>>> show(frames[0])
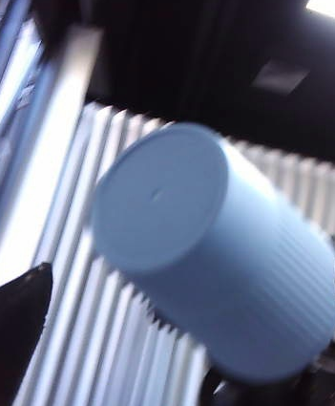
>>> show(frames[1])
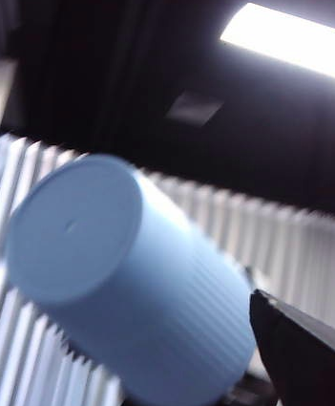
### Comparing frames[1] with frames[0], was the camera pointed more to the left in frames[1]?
No

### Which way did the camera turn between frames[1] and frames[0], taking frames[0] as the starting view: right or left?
Right

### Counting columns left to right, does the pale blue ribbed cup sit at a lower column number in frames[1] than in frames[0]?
Yes

